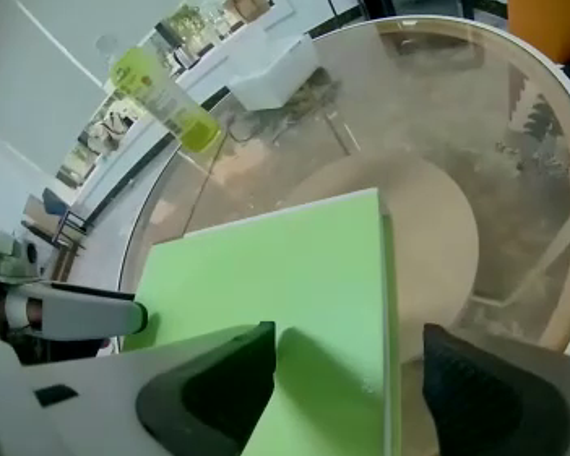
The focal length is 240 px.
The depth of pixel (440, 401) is 2.5in.
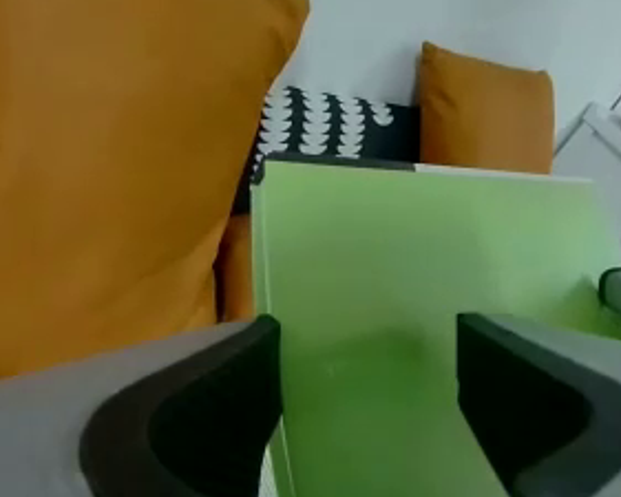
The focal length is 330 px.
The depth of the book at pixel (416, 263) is 5.0in.
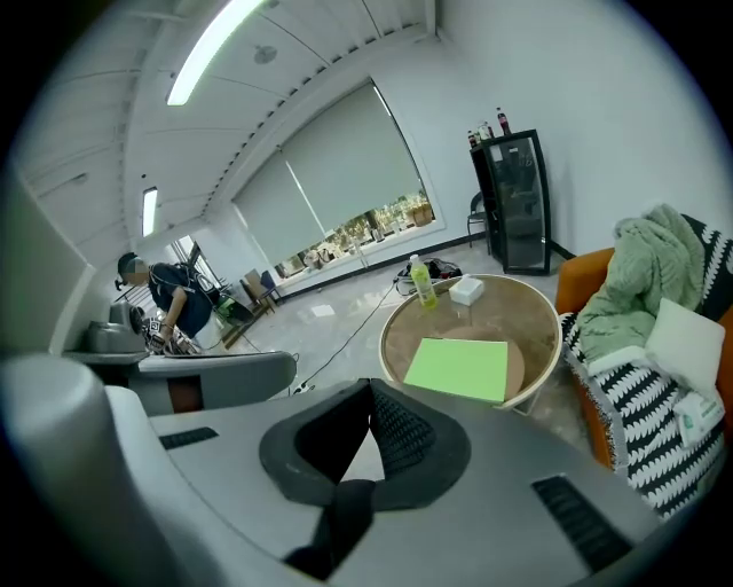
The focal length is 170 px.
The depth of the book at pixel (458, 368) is 15.0in.
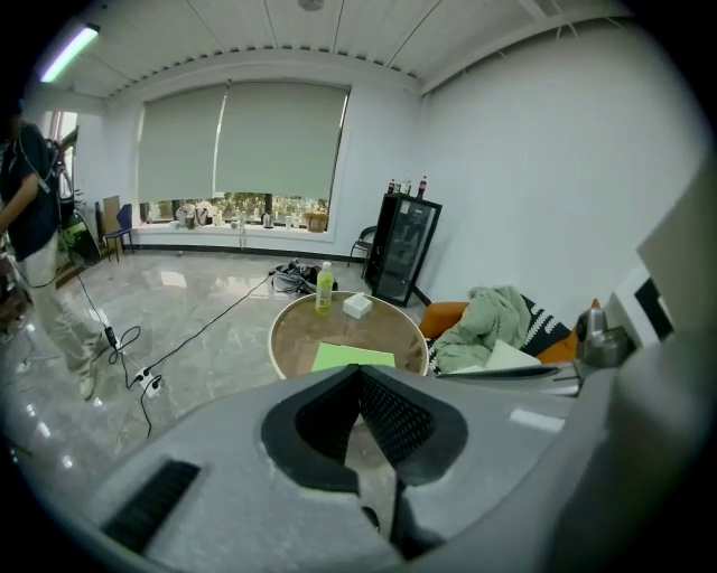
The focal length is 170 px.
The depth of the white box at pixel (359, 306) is 27.7in.
